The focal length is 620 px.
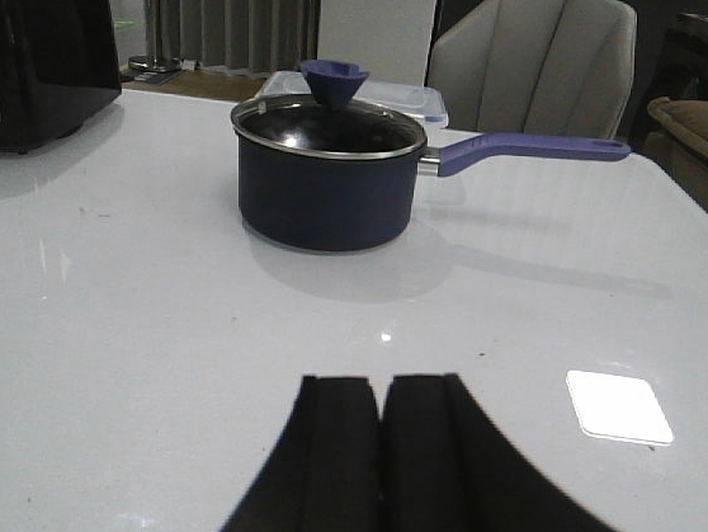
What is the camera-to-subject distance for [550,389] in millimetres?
405

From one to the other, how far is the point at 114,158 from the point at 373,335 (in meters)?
0.388

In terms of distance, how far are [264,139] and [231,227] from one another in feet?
0.315

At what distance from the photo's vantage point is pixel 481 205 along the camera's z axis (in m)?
0.665

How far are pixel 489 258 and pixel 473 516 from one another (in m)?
0.490

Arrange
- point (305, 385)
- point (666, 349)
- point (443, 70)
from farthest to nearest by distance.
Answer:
point (443, 70), point (666, 349), point (305, 385)

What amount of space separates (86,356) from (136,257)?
0.410 feet

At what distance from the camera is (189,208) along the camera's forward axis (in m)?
0.581

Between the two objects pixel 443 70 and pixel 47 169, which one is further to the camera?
pixel 443 70

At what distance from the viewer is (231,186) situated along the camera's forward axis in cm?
63.8

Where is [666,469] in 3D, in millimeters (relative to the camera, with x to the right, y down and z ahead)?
(176, 114, 353)

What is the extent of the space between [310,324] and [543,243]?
272mm

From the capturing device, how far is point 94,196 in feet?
1.913

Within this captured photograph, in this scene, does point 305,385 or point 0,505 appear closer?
point 305,385

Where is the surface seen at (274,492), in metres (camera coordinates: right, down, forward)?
(-0.010, 0.030, 0.083)

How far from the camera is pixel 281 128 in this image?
53.9cm

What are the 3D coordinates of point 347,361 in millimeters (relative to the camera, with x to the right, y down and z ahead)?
(-4, 62, 408)

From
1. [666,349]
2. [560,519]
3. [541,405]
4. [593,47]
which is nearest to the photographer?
[560,519]

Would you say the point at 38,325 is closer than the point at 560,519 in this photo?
No

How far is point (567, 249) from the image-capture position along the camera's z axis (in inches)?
23.24

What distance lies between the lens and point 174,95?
88.1 centimetres

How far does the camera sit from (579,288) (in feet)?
1.725

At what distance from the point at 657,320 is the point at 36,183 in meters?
0.557
